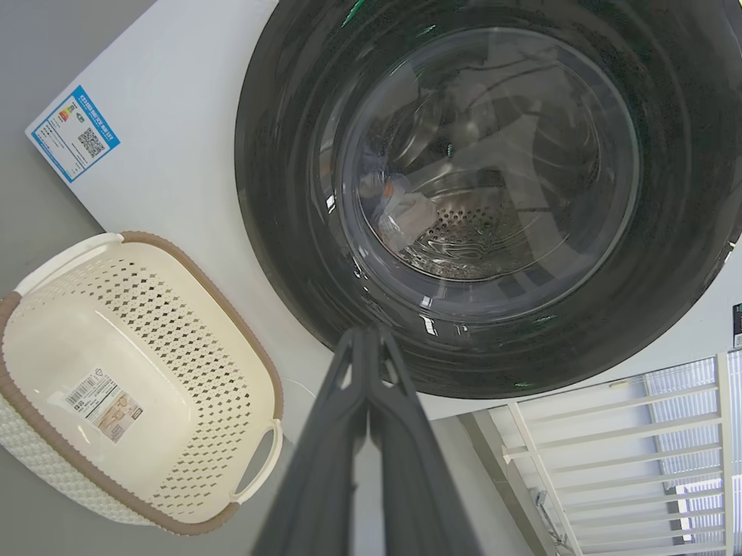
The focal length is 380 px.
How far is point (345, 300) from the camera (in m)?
0.400
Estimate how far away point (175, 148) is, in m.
0.373
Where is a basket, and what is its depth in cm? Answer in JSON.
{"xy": [139, 302], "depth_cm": 43.9}
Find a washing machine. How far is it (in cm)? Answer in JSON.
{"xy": [194, 155], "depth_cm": 37.3}
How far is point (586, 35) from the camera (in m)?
0.276
